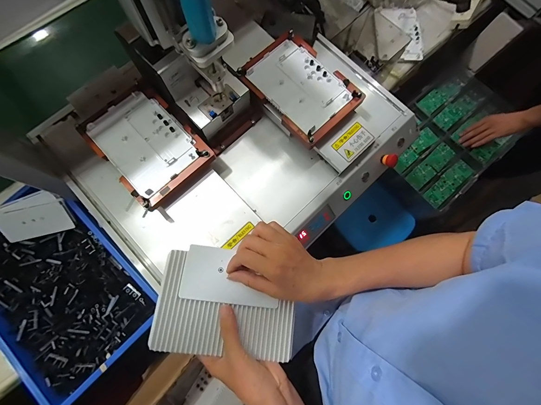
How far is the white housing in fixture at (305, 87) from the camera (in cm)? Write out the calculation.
Edge pixels: (265, 54), (333, 115)
Real span ~ 18.2 cm
Span in the image = sqrt((333 - 265)**2 + (115 - 54)**2) = 91 px
Focal length ~ 260 px
Distance from the camera = focal length * real span / span in the image = 260 * 18.2 / 91 = 52.0 cm
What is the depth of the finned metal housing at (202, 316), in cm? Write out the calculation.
Edge pixels: (155, 306), (293, 305)
Real span ~ 18.8 cm
Span in the image = sqrt((293 - 155)**2 + (306 - 305)**2) = 138 px
Distance from the camera = focal length * real span / span in the image = 260 * 18.8 / 138 = 35.4 cm
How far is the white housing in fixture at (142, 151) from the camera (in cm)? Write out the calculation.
Edge pixels: (109, 108), (170, 180)
Real span ~ 17.6 cm
Span in the image = sqrt((170 - 109)**2 + (180 - 108)**2) = 94 px
Distance from the camera = focal length * real span / span in the image = 260 * 17.6 / 94 = 48.7 cm
